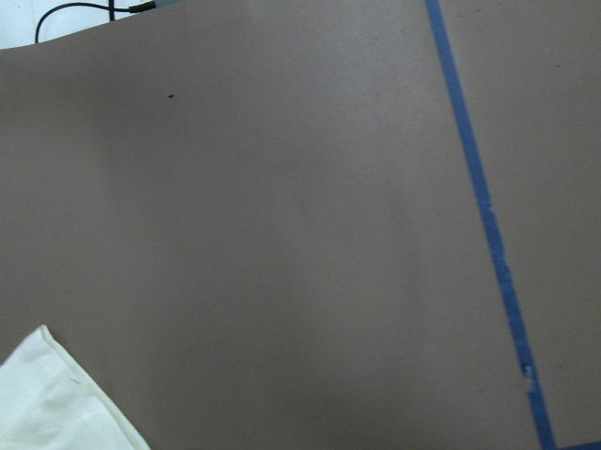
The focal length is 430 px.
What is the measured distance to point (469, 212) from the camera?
0.315m

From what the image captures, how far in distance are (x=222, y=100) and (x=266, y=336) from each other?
18.7 cm

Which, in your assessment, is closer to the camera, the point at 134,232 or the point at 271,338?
the point at 271,338

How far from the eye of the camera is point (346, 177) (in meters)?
0.329

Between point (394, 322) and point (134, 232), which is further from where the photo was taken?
point (134, 232)

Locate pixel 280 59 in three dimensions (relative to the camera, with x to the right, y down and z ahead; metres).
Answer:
(-0.017, -0.131, 0.345)

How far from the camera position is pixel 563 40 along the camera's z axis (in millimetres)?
321

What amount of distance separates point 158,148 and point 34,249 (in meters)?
0.130

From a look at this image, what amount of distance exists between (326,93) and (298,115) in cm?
2.8

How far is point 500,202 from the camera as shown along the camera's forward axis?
0.314 meters

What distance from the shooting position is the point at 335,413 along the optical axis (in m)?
0.310

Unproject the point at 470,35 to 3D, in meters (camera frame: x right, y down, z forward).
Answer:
(0.128, -0.144, 0.330)

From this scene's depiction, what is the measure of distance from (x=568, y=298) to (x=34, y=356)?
39.9 centimetres

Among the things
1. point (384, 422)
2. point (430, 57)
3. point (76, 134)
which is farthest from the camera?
point (76, 134)

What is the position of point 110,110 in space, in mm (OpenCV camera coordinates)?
(-158, -94, 358)

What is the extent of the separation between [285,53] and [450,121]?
0.454 ft

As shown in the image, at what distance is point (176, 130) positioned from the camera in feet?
1.145

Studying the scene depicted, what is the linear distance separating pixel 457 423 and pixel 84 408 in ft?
0.894

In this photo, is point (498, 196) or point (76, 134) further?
point (76, 134)

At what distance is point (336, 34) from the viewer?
13.47 inches

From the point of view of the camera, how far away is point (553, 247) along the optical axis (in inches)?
12.06

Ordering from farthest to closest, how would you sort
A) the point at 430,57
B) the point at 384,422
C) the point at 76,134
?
the point at 76,134 → the point at 430,57 → the point at 384,422

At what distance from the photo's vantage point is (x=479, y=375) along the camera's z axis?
0.302 m
